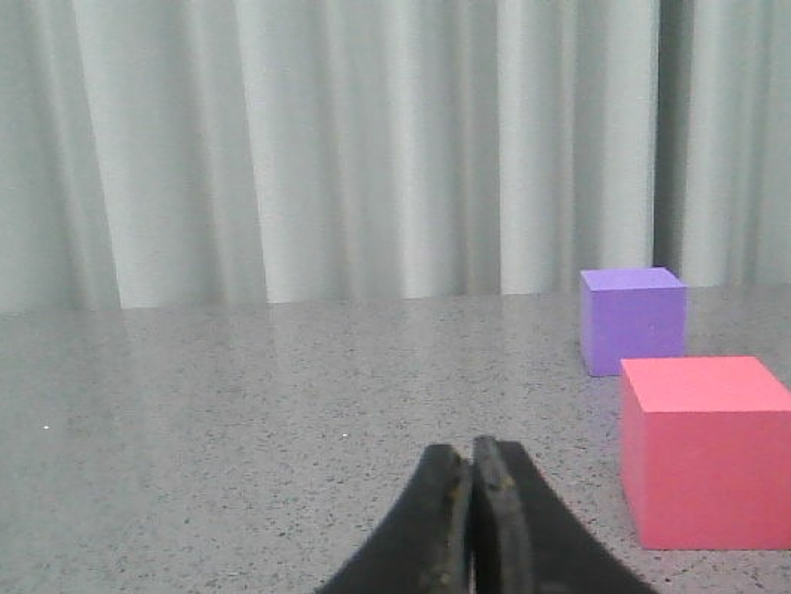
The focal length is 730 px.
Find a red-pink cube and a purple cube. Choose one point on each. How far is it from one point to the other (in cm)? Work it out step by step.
Red-pink cube: pixel (712, 426), depth ≈ 27.8 cm
Purple cube: pixel (633, 306), depth ≈ 47.2 cm
Gap across the image ≈ 5.2 cm
Depth gap = 47.2 - 27.8 = 19.4 cm
Total distance = √(gap across the image² + depth gap²) = √(5.2² + 19.4²) = 20.1 cm
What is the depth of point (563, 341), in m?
0.564
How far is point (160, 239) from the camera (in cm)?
71.3
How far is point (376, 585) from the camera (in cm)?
7.6
